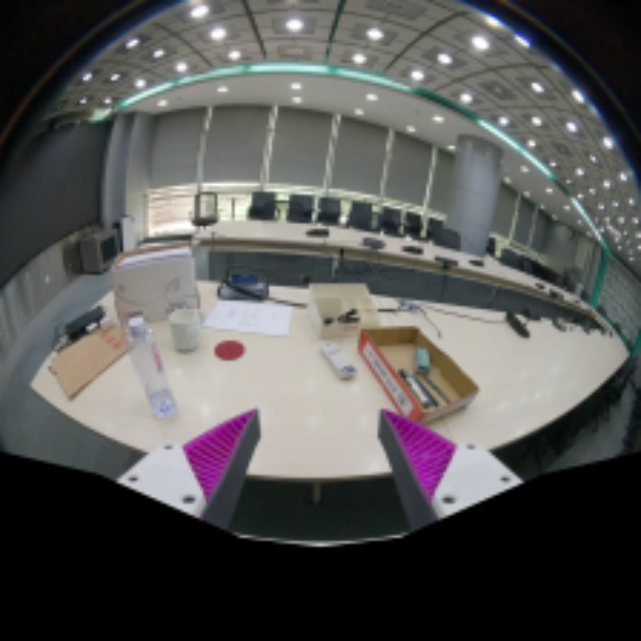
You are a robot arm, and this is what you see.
**What is the Euclidean distance between the slim pinkish bottle at 150,367 and point 367,147 (centimeters)?**
591

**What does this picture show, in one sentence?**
It shows a wide fisheye view of a meeting room, with a gripper in front of a table scattered with everyday objects.

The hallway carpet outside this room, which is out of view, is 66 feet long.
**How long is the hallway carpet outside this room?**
The hallway carpet is 66 feet long.

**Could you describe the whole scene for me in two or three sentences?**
A gripper with two purple-ridged fingers faces a pale table holding a clear bottle, a white mug, a red disc, papers and several boxes. Behind it, a long table lined with dark chairs stretches across a large meeting room. The windows are covered with grey blinds and many small lights shine from the ceiling.

**how far away is the long pale table at 287,402 from the open cardboard box at 419,370
Answer in centimeters.**
39

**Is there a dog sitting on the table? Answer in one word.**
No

**The white mug at 187,333 — depth (centimeters)?**
62

**From where the camera stands, is the open cardboard box at 419,370 or the long pale table at 287,402 closer?**
long pale table

